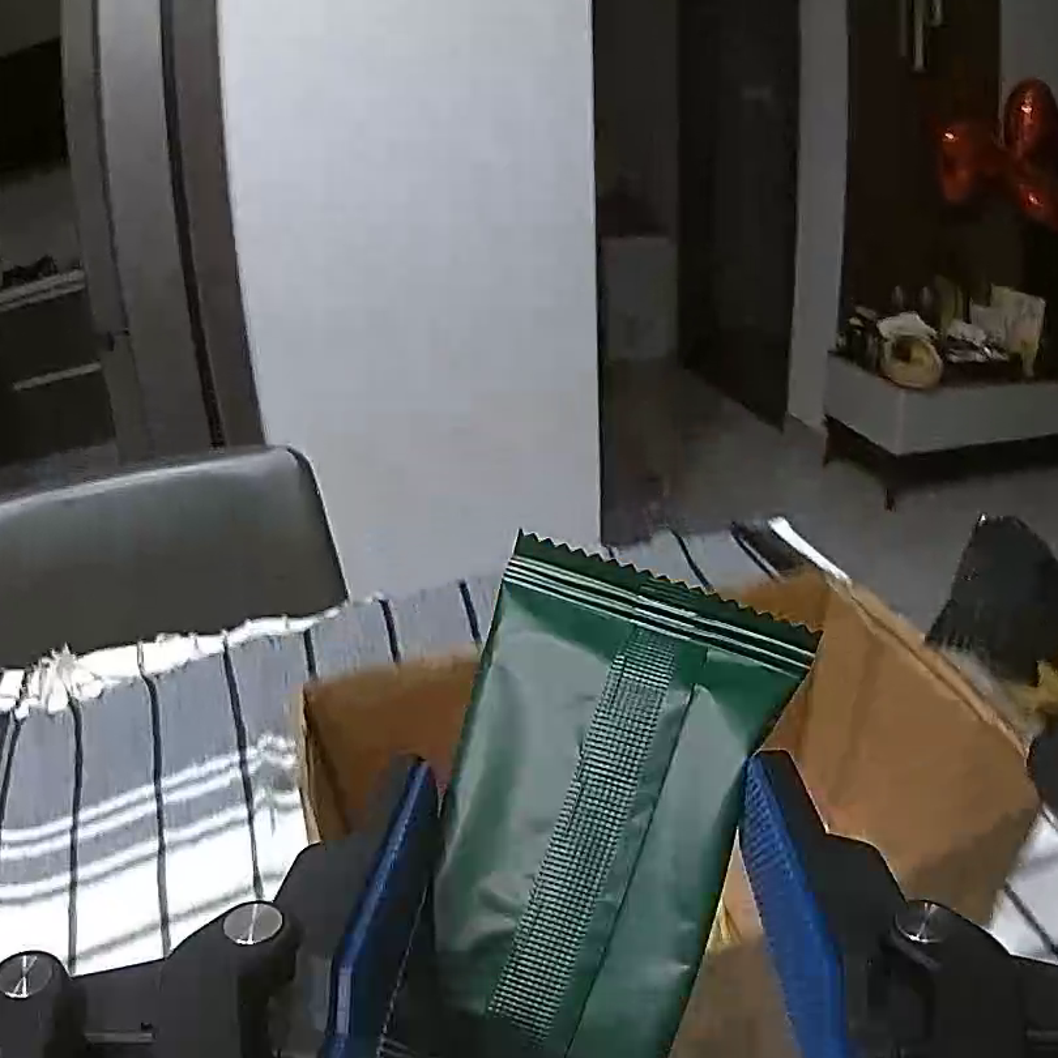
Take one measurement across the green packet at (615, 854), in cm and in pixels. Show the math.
Real size: about 4.2 cm
Edge pixels: (446, 798), (720, 889)
Size in pixels = sqrt((720 - 446)^2 + (889 - 798)^2) = 289 px
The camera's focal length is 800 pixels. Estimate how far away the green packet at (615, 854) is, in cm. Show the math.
Depth = focal length * real size / size in pixels = 800 * 4.2 / 289 = 11.6 cm
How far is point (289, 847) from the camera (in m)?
0.393
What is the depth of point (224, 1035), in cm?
5.9
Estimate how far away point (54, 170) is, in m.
2.491
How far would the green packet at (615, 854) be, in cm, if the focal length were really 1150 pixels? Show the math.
Depth = focal length * real size / size in pixels = 1150 * 4.2 / 289 = 16.7 cm
